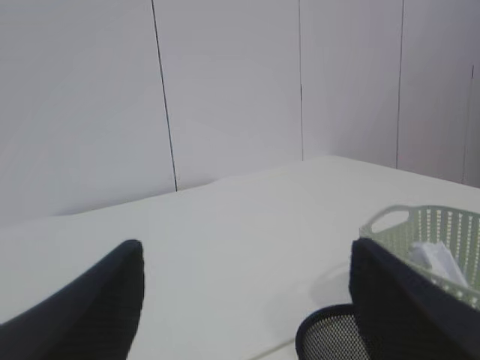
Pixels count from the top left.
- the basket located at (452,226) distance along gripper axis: 0.31m.
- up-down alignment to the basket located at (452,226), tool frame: 0.16m down.
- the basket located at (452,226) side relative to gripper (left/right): Right.
